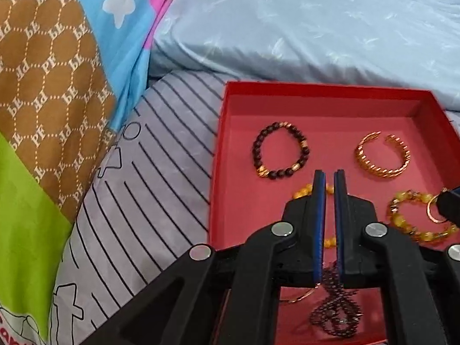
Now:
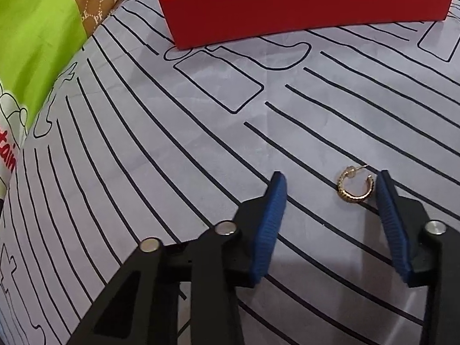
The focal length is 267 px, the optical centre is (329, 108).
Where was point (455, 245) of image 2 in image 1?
on the gripper
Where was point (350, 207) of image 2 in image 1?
out of view
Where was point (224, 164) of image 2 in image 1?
out of view
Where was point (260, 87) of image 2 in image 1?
out of view
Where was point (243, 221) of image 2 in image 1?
on the gripper
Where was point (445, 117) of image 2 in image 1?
out of view
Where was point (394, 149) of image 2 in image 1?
out of view
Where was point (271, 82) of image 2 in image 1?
out of view
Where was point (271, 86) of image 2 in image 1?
out of view
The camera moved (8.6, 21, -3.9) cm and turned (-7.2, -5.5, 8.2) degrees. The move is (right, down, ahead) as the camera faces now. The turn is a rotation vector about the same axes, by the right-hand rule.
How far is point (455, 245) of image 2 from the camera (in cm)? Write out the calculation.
In image 1: it moves with the camera, so can't triangulate
Depth by eye ~ 6.5 cm
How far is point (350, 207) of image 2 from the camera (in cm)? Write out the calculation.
In image 1: out of view, so can't triangulate
Depth by eye ~ 12.1 cm
